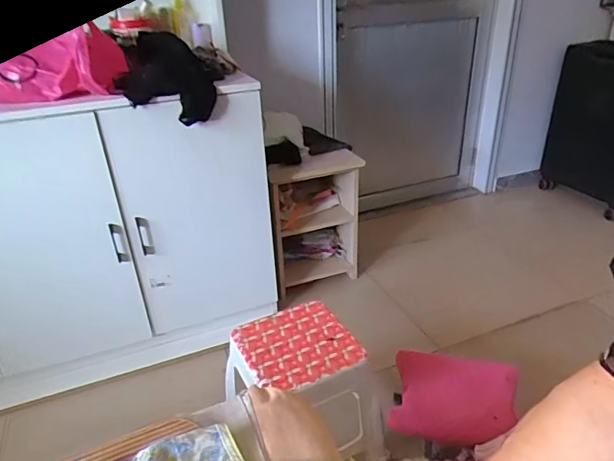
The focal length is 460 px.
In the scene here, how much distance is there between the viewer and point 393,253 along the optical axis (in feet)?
6.22

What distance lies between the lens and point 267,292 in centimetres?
151.9

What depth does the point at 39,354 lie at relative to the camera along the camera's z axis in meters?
1.30

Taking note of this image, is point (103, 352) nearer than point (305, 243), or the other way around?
point (103, 352)

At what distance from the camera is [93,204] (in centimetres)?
116.3

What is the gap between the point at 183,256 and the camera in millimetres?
1339

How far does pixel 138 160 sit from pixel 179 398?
0.76 metres

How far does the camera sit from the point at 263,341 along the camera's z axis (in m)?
1.02

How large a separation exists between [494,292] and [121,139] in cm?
158.5

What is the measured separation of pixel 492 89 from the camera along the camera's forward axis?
208.2 centimetres

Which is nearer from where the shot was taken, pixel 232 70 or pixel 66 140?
pixel 66 140

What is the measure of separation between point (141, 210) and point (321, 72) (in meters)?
0.88

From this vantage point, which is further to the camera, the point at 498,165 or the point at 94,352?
the point at 498,165

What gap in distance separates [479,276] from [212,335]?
1.19 meters

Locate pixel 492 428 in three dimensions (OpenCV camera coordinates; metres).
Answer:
(0.382, 0.407, 0.940)

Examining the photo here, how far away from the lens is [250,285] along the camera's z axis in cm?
150.0

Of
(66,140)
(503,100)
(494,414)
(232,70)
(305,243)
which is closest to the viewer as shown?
(494,414)

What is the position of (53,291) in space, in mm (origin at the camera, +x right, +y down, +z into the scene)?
(-689, 166, 1245)

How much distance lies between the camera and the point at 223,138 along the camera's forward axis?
1233mm

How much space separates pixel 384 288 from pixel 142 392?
3.116 feet

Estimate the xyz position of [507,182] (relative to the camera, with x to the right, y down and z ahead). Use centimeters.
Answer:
(102.5, -24.4, 233.2)

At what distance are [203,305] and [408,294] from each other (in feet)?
2.75

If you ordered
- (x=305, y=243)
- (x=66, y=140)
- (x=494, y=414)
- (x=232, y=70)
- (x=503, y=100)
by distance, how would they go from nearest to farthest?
(x=494, y=414)
(x=66, y=140)
(x=232, y=70)
(x=305, y=243)
(x=503, y=100)
